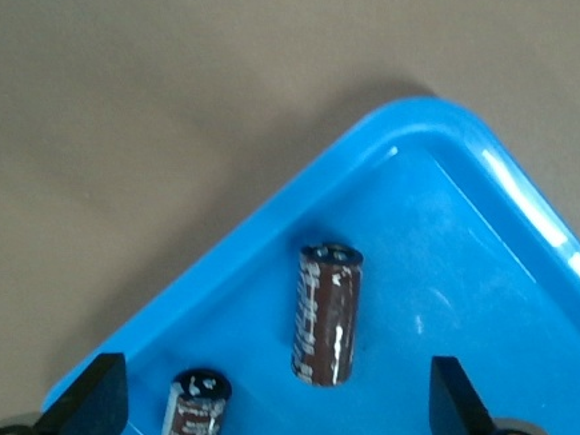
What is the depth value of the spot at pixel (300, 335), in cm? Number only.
24.1
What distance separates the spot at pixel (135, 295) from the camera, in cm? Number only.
27.3
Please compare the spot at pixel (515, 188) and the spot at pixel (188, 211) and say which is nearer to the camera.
spot at pixel (515, 188)
